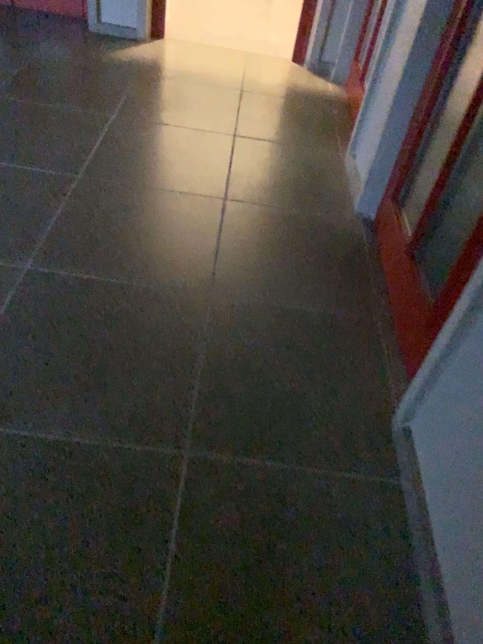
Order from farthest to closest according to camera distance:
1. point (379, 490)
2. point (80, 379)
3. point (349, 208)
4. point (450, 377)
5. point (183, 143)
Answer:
point (183, 143)
point (349, 208)
point (80, 379)
point (379, 490)
point (450, 377)

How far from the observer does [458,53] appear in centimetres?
192

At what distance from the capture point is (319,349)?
1.87 metres

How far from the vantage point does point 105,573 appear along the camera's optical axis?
4.04 feet

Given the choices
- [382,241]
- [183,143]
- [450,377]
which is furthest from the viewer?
[183,143]

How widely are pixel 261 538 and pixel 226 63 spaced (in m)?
3.62

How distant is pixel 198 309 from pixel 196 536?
83 centimetres

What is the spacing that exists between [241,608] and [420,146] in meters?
1.79

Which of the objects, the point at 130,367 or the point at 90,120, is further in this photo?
the point at 90,120

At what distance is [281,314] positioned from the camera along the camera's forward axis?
1.98 metres

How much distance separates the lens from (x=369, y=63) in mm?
2740

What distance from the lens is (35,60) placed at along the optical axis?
11.3ft

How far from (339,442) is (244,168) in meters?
1.67

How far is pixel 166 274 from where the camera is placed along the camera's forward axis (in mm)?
2051

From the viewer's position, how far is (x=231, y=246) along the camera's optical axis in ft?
7.38

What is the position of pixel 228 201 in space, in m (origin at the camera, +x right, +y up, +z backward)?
(-0.05, 0.54, -2.51)

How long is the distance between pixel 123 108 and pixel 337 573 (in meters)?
2.75

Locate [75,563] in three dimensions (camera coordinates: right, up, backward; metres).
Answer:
(-0.38, -0.57, -1.23)

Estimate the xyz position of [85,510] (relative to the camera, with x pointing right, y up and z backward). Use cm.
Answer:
(-39, -49, -133)

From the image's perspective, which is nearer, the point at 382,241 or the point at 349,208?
the point at 382,241

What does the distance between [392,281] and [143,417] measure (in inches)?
43.3

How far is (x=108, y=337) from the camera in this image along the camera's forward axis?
176cm
